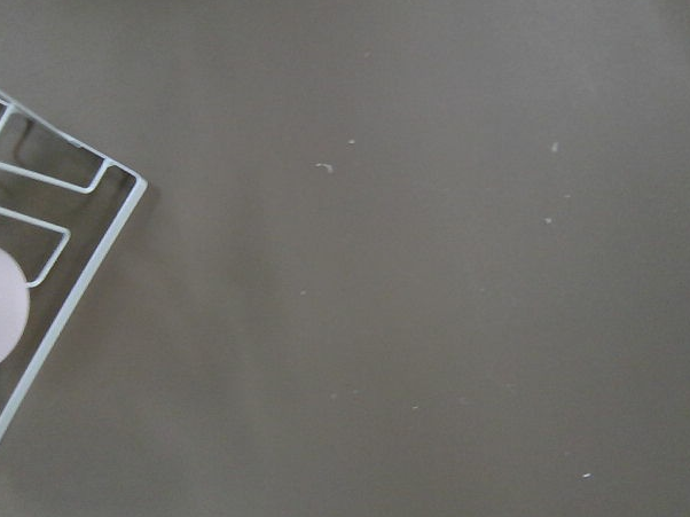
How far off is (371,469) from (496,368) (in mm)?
102

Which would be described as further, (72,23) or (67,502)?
(72,23)

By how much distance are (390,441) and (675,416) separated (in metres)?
0.182

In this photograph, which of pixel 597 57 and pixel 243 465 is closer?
pixel 243 465

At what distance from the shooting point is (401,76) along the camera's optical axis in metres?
0.361

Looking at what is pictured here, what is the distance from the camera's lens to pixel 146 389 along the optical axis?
0.337m

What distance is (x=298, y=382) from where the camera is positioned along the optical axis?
1.116ft

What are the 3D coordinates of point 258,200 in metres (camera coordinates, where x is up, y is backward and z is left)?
(0.038, -0.351, 0.057)

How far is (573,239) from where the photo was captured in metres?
0.351

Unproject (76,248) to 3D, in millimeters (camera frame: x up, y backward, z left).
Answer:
(7, -344, 175)

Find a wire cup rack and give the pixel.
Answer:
[39,272]

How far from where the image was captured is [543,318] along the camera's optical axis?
13.63 inches

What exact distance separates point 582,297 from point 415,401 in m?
0.128

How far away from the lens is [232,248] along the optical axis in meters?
0.347

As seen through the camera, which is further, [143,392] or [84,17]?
[84,17]

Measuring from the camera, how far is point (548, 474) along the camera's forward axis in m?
0.337

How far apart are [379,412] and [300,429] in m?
0.052

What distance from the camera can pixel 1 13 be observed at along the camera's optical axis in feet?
1.177
